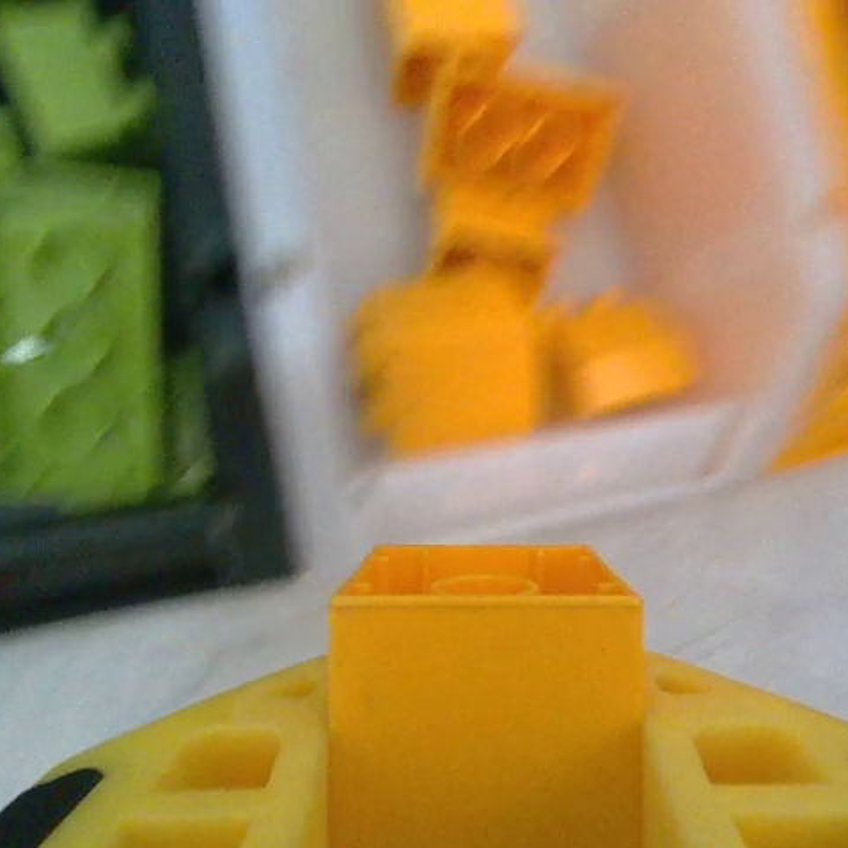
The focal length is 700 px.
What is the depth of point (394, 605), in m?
0.068
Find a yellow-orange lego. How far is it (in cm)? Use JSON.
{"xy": [474, 34], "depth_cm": 17.8}
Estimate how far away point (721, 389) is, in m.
0.179
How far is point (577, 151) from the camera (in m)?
0.189
